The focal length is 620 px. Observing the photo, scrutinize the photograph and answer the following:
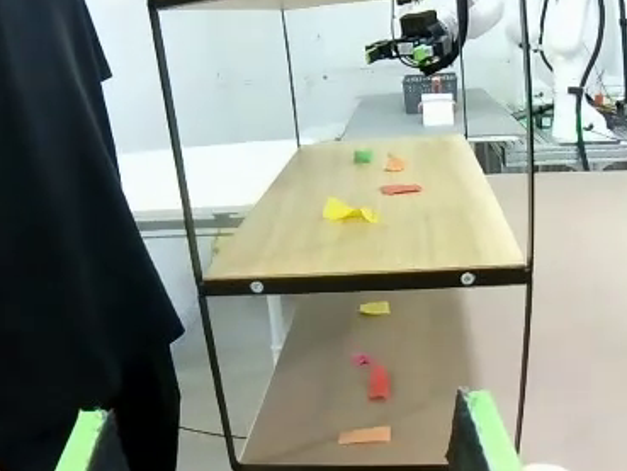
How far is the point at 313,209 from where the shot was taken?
0.48 meters

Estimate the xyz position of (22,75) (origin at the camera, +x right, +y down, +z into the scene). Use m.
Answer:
(-0.253, -0.142, 0.488)

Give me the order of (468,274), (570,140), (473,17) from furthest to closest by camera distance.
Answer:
(570,140), (473,17), (468,274)

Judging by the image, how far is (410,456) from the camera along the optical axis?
1.427 feet

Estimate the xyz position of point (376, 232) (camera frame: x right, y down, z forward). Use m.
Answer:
(0.044, -0.002, 0.424)

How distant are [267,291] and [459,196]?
7.46 inches

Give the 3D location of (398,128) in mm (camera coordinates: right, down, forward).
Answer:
(294, -363, 2076)

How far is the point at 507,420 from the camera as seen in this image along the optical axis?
462 millimetres

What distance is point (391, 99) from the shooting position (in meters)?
2.67

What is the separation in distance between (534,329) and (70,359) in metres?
0.45

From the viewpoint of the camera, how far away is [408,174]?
561 mm

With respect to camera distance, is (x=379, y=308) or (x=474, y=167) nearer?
(x=474, y=167)

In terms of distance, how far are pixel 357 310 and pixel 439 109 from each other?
1.59 m

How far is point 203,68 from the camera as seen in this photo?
3.46 metres

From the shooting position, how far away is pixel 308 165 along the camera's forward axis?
61.9 cm

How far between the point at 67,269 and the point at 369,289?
0.31 meters

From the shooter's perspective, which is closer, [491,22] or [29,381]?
[29,381]

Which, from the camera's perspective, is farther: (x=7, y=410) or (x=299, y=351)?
(x=299, y=351)

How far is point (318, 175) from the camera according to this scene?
1.897 ft

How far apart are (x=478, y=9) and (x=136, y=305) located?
857 mm

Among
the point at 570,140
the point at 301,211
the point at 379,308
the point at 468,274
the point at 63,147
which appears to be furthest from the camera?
the point at 570,140

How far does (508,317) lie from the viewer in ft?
2.02

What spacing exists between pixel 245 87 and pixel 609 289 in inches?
127.28
